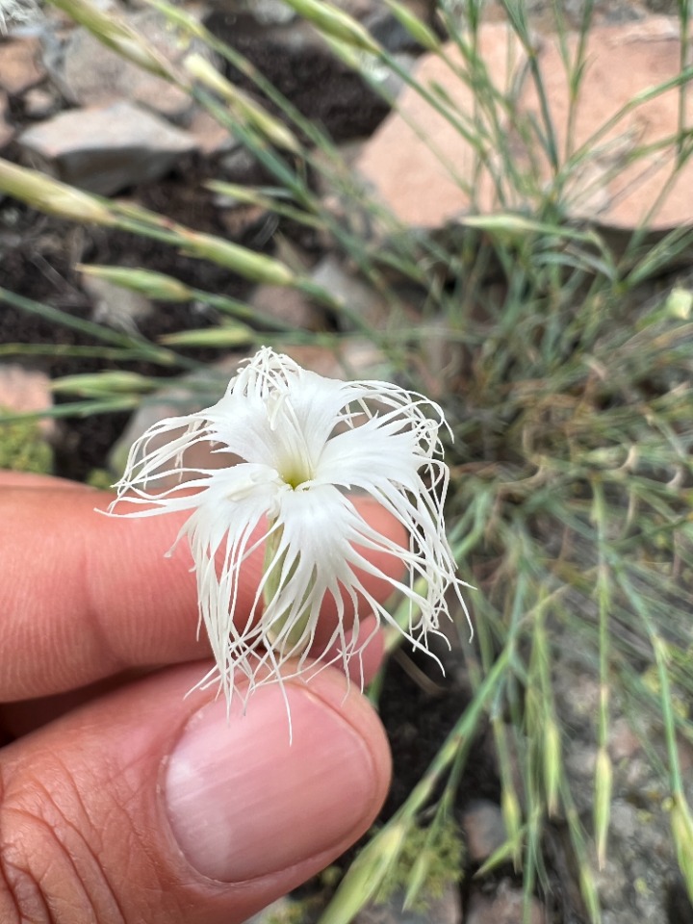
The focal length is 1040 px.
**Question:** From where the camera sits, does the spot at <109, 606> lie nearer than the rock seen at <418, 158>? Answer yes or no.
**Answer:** Yes.

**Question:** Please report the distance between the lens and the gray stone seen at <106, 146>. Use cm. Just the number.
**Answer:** 35.7

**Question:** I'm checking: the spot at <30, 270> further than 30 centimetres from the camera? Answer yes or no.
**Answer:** Yes.

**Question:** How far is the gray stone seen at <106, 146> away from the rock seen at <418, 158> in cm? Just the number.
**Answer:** 10.7

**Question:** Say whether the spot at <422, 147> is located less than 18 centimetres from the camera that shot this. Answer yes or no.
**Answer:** No.

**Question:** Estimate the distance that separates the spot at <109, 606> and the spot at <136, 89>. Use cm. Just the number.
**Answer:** 23.2

